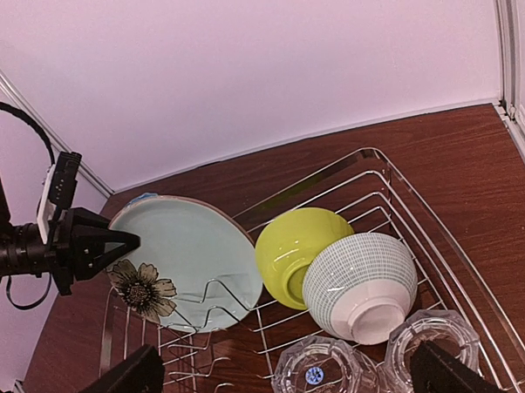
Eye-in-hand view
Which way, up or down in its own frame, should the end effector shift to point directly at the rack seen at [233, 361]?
down

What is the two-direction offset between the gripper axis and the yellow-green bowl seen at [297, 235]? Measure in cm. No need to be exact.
1 cm to the right / 5 cm down

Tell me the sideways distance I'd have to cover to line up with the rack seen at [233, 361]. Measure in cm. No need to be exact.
7 cm to the left

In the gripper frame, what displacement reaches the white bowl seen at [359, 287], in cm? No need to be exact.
6 cm to the right / 6 cm down / 12 cm forward

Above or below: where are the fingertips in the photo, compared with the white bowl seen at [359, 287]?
below

